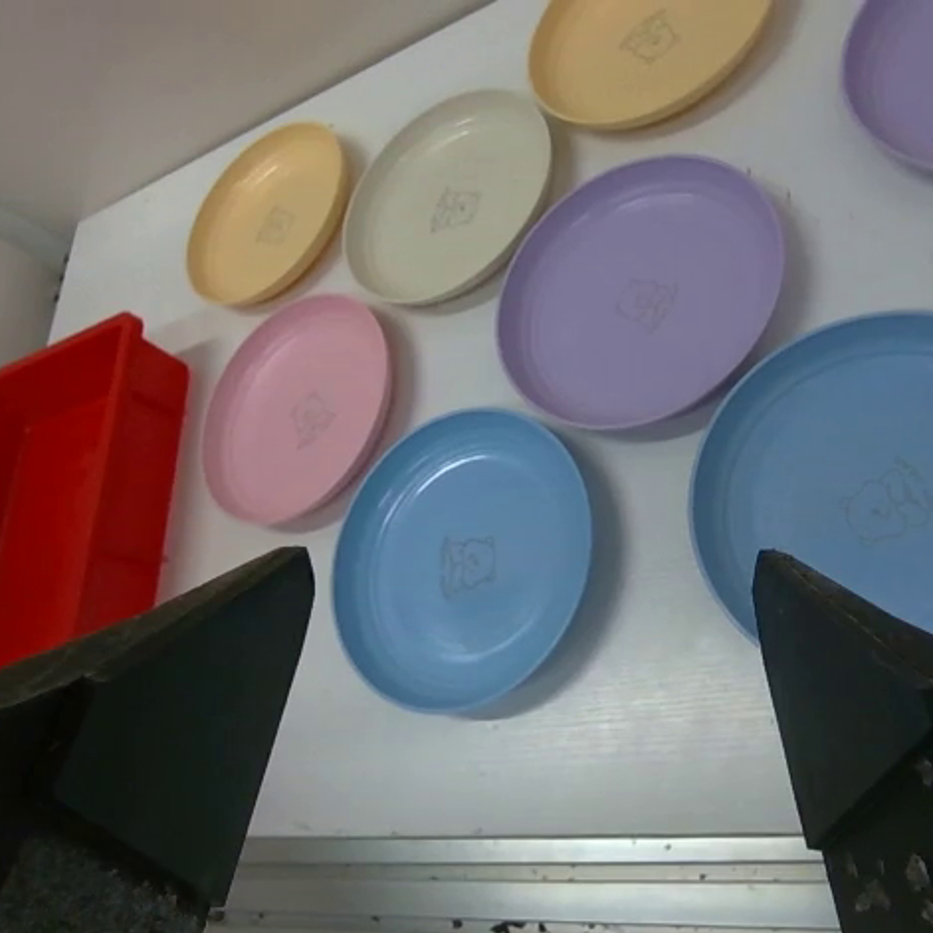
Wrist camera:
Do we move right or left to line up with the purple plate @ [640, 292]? From what I can see, right.
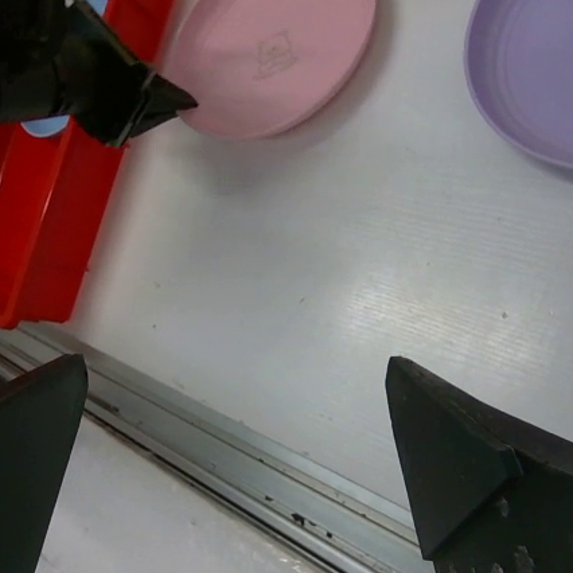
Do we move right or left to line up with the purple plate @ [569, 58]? From what I can see, right.
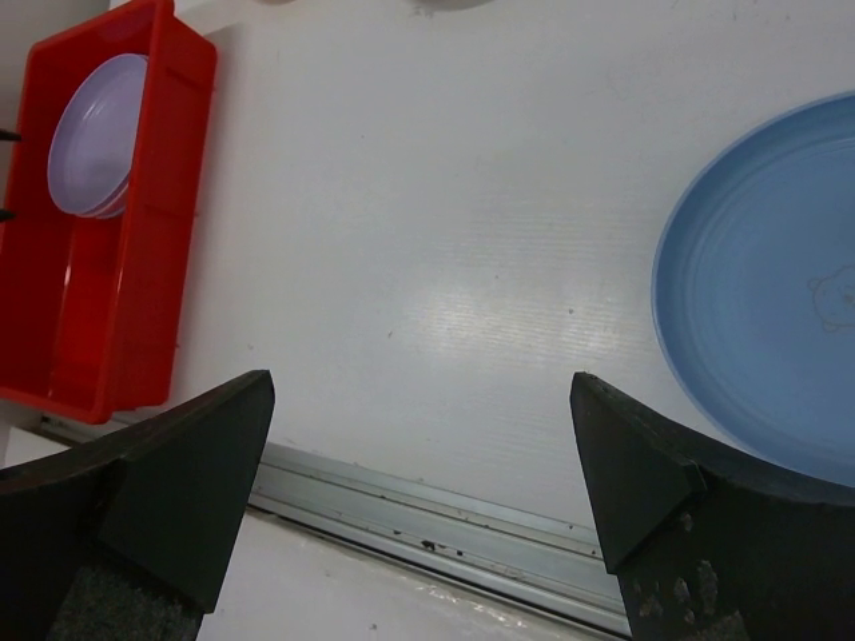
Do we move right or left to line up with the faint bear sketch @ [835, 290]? From what I can see, right.
